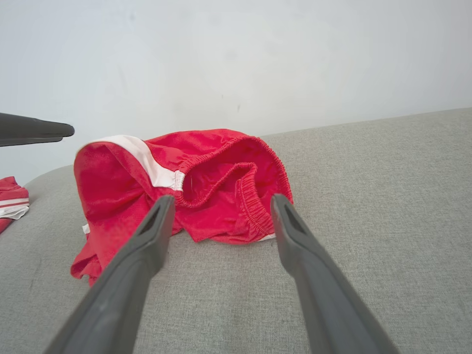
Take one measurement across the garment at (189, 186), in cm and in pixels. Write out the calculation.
Actual size ≈ 20.5 cm
Edges: (85, 215), (281, 162)
Apparent size = √((281 − 85)² + (215 − 162)²) = 203 px
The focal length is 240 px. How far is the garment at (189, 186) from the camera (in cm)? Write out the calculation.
Distance = focal length × actual size ÷ apparent size = 240 × 20.5 ÷ 203 = 24.2 cm
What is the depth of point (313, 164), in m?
0.31
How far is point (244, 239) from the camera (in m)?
0.22
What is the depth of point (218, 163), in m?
0.25
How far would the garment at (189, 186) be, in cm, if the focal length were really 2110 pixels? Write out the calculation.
Distance = focal length × actual size ÷ apparent size = 2110 × 20.5 ÷ 203 = 213.1 cm
